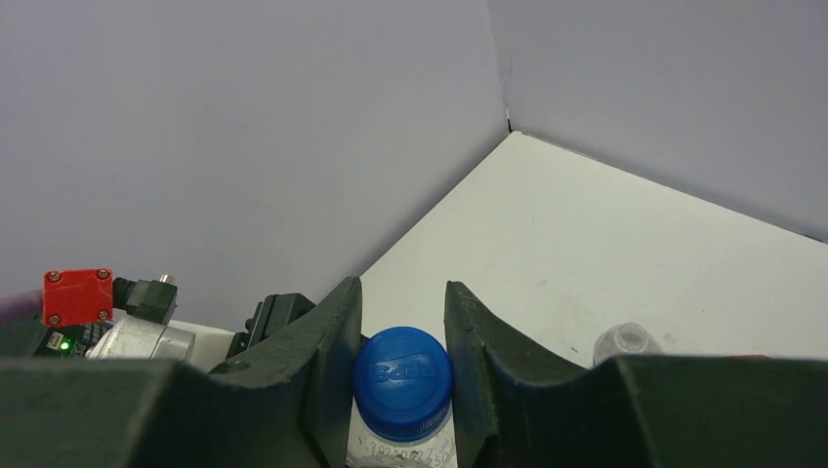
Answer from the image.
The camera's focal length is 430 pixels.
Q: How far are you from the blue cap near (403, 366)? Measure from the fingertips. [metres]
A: 0.032m
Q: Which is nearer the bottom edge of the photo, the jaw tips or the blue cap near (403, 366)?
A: the blue cap near (403, 366)
